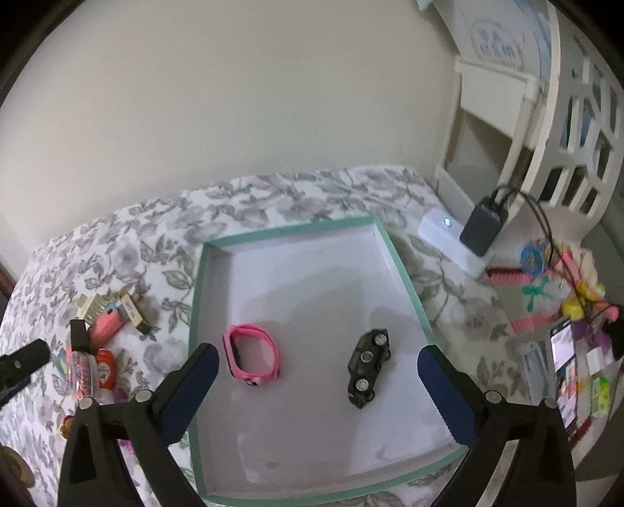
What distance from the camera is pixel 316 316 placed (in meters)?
0.248

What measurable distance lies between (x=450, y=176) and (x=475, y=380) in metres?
0.409

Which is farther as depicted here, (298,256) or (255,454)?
(298,256)

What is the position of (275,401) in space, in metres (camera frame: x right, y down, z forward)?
(-0.037, 0.115, 0.195)

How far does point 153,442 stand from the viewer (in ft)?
0.137

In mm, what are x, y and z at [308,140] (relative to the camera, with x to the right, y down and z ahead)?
(-15, -257, 411)

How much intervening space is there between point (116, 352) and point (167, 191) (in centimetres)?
36.0

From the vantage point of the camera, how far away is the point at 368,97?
354 mm

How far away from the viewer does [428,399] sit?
0.615 ft

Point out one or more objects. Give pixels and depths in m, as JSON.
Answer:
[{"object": "green-rimmed box", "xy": [402, 275], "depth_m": 0.253}, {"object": "black toy car", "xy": [369, 369], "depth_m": 0.183}, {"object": "white power strip", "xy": [448, 238], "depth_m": 0.285}, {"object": "dark charger", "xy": [481, 228], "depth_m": 0.234}, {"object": "pink wristband", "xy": [252, 357], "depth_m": 0.221}]

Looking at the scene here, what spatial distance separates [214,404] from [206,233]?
24.5 centimetres

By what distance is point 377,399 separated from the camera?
0.193m

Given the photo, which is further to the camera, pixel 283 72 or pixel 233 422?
pixel 283 72

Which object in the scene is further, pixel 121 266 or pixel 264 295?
pixel 121 266

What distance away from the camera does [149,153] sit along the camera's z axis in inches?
14.28

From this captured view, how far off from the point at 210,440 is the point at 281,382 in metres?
0.094

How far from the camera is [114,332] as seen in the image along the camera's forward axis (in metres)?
0.230

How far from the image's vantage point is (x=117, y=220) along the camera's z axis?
390 mm
